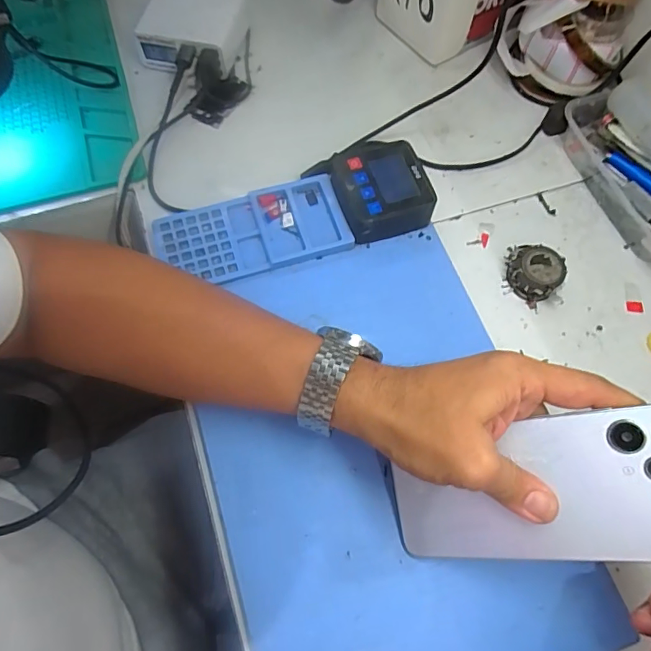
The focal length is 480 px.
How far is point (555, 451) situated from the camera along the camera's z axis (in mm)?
262

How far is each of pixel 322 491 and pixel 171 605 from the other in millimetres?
232

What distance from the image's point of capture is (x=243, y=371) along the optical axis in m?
0.288

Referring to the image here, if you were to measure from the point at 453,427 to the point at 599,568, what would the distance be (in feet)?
0.523

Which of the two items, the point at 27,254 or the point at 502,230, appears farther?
the point at 502,230

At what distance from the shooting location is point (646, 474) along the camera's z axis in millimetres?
241

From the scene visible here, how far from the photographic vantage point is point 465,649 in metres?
0.282

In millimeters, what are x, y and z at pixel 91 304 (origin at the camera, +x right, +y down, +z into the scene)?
(-141, -13, 288)

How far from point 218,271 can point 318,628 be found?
0.253 meters

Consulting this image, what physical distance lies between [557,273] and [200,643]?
0.461 m

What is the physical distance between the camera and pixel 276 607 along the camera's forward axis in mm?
290

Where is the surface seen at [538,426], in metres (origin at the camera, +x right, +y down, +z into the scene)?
(0.119, 0.056, 0.267)

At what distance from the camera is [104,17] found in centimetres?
50.7

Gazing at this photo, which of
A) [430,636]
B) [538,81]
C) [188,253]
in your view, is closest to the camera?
[430,636]

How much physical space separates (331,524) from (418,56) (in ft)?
1.455

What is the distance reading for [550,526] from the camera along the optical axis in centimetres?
26.1

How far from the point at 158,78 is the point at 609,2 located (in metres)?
0.426

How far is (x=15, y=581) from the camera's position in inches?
12.09

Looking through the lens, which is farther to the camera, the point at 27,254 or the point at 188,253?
the point at 188,253

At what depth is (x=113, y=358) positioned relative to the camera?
0.300 m

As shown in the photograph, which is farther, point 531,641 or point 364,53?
point 364,53

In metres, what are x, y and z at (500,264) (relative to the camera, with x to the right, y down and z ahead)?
(0.145, -0.051, 0.396)

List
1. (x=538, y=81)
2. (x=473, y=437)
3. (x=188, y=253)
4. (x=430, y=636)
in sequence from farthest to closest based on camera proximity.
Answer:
1. (x=538, y=81)
2. (x=188, y=253)
3. (x=430, y=636)
4. (x=473, y=437)
